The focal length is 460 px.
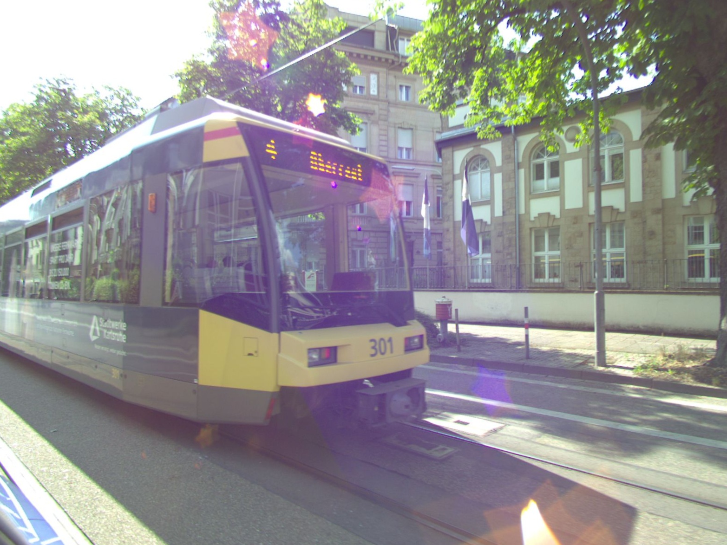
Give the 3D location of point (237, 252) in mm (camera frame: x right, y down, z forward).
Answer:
(-1012, -157, 3772)

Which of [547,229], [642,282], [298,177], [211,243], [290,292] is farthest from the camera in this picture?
[547,229]

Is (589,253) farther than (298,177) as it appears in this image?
Yes

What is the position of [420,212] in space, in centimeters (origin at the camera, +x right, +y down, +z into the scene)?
(61, -62, 494)

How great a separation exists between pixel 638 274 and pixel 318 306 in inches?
647

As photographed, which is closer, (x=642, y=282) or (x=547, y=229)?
(x=642, y=282)

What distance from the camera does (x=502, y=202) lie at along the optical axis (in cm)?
2003

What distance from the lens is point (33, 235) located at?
8.09 meters

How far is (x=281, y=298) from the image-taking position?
368 cm

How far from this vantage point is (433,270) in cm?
481

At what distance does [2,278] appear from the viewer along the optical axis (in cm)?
925

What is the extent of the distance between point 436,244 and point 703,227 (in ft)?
55.8

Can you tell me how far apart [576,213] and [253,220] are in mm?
14493

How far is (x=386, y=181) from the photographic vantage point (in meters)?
4.62

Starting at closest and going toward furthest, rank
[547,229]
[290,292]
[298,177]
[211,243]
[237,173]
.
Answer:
[290,292] → [237,173] → [298,177] → [211,243] → [547,229]

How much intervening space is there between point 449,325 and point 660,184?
15.2 metres

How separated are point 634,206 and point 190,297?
16909 millimetres

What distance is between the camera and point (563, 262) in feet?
59.9

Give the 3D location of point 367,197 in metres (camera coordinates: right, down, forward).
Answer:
(0.05, -0.90, 5.66)

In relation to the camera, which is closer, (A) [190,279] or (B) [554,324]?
(A) [190,279]

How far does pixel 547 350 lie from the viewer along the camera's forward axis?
935 cm

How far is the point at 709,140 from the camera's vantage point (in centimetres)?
672

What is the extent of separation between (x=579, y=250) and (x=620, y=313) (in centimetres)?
703
